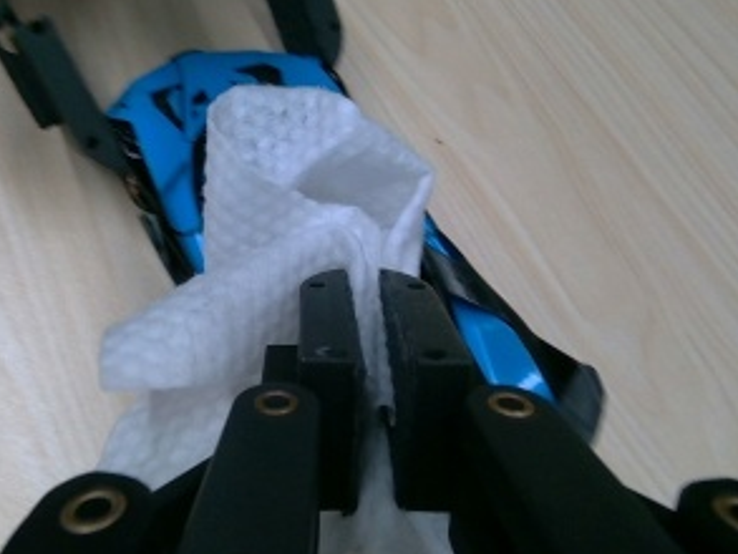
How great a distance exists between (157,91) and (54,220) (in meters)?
0.045

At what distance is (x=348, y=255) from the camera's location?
0.312 feet

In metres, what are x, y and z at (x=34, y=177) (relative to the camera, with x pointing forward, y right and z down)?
(0.143, -0.093, -0.028)

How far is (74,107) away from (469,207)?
0.389ft

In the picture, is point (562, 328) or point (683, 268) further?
point (683, 268)

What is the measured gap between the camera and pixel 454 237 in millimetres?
174

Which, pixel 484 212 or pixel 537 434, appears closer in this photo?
pixel 537 434

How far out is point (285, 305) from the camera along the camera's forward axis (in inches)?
3.60

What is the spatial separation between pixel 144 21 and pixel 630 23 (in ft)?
0.680

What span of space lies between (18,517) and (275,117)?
100mm

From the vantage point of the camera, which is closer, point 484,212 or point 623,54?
point 484,212

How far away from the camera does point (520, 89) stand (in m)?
0.214

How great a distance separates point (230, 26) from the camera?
0.620 feet

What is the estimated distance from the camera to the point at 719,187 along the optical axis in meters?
0.218

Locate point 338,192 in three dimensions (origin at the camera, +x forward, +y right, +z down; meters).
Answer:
(0.103, -0.006, -0.016)

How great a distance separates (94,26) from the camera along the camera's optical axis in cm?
17.3

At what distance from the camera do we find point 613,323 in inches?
6.91

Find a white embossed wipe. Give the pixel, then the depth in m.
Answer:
[278, 260], 0.090 m
